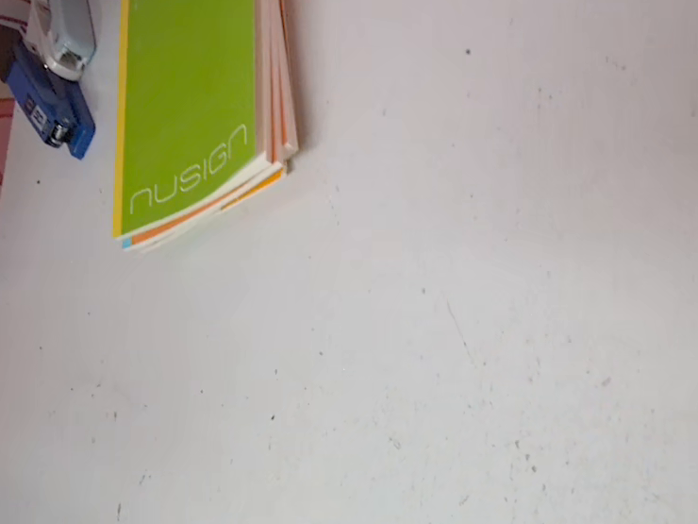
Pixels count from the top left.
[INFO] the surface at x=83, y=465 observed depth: 19 in.
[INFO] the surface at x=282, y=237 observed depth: 15 in.
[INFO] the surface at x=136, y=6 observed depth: 19 in.
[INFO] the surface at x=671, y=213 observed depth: 9 in.
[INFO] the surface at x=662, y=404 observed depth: 8 in.
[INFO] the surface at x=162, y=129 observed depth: 17 in.
